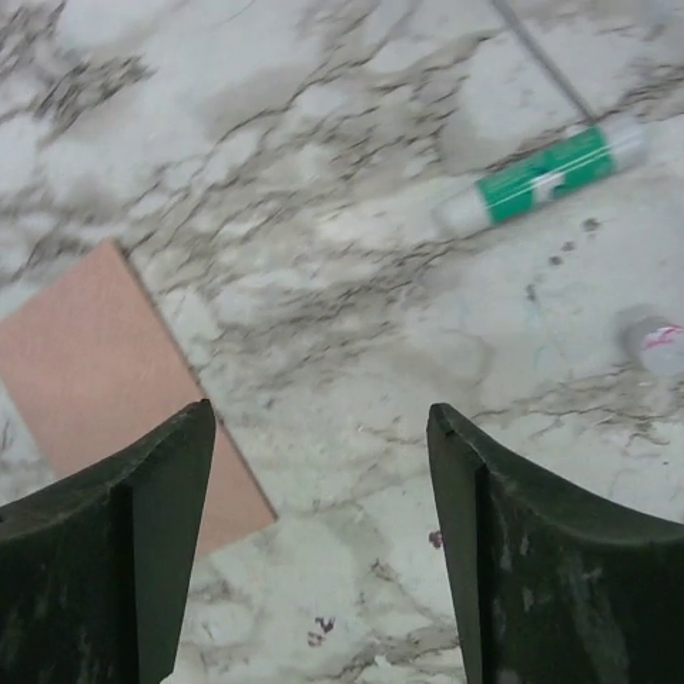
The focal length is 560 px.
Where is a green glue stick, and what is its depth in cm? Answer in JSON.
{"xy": [612, 146], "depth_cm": 20.1}
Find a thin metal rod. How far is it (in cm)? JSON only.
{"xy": [547, 63], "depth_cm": 21.9}
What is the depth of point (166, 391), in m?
0.285
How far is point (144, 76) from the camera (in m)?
0.261
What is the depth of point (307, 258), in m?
0.257
